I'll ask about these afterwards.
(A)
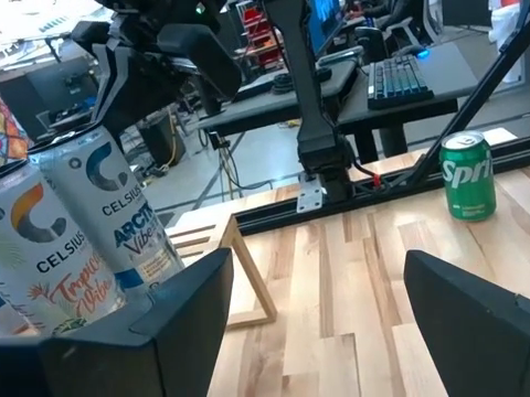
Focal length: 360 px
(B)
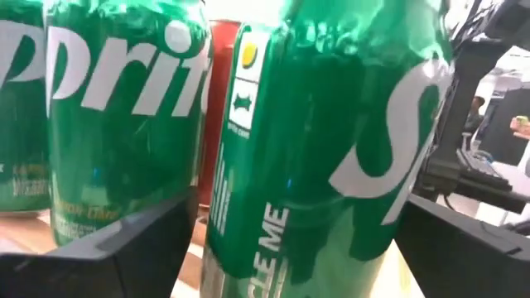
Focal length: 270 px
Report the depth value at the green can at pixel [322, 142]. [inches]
2.5 inches
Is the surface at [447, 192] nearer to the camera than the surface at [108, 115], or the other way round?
the surface at [108, 115]
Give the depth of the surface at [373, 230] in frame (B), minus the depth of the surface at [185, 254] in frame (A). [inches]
-12.3 inches
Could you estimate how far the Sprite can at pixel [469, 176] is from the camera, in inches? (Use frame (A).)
18.7 inches
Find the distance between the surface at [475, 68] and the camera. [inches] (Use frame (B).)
20.5 inches
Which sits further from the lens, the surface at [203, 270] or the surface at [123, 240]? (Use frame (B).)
the surface at [203, 270]
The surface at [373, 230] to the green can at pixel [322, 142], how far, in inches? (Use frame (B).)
1.2 inches
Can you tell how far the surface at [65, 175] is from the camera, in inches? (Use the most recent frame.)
4.1 inches
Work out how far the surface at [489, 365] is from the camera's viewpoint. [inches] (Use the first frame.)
2.6 inches
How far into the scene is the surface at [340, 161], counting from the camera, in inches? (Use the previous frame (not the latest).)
24.5 inches
